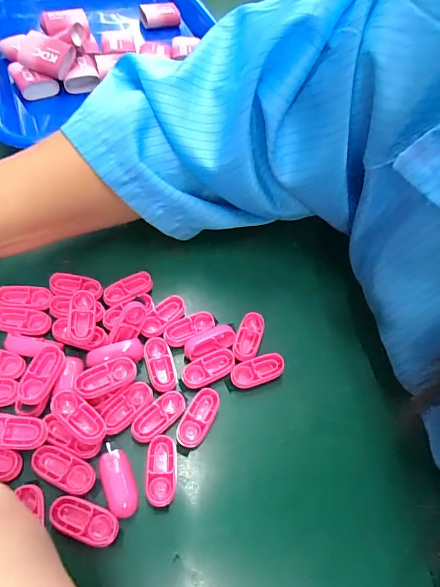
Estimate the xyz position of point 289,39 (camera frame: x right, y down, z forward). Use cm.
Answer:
(3.5, -12.7, 20.4)

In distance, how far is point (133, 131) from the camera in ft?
0.79

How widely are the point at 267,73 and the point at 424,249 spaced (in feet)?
0.41

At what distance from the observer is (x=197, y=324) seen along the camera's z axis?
27.1 cm

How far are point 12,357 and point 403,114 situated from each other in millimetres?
249

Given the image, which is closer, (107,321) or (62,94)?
(107,321)

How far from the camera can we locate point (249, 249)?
1.077ft

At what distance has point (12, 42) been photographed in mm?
406

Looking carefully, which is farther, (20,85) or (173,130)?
(20,85)

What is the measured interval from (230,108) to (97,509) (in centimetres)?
23.0

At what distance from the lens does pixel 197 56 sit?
0.818ft

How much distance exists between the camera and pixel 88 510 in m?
0.20

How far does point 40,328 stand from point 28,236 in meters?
0.06

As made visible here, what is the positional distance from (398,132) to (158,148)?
5.41 inches

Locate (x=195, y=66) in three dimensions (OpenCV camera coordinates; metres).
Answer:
(-0.015, -0.136, 0.246)

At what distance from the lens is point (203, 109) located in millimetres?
250

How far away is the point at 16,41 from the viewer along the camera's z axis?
0.41 metres

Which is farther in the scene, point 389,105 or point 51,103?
point 51,103

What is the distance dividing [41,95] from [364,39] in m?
0.31

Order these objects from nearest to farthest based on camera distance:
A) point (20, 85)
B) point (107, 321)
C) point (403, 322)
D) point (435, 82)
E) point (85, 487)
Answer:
point (435, 82) < point (85, 487) < point (403, 322) < point (107, 321) < point (20, 85)

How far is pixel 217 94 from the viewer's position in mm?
248

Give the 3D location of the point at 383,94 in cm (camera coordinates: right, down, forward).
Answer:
(7.8, -9.5, 19.5)

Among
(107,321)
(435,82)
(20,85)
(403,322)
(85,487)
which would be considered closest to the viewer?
(435,82)
